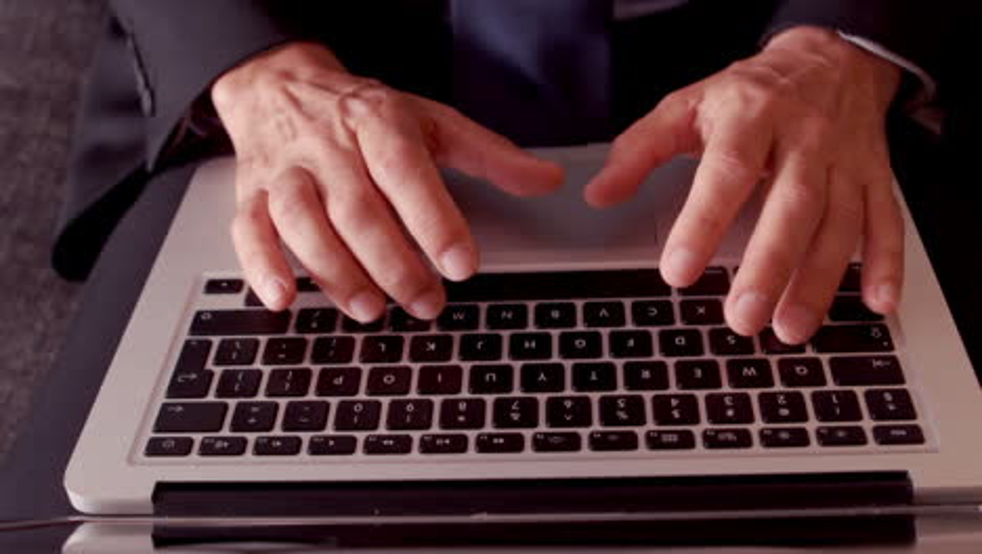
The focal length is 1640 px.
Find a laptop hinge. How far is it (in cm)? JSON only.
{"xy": [557, 510], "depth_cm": 56.5}
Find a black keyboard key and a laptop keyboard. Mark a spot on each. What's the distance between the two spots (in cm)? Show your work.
Black keyboard key: at (559, 286), depth ≈ 64.0 cm
Laptop keyboard: at (525, 374), depth ≈ 60.6 cm
Difference across the image ≈ 3.5 cm
Depth difference = 64.0 − 60.6 = 3.4 cm
Straight-line distance = √(difference across the image² + depth difference²) = √(3.5² + 3.4²) = 4.9 cm
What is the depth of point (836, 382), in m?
0.593
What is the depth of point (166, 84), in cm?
73.6
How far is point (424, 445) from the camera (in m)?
0.581
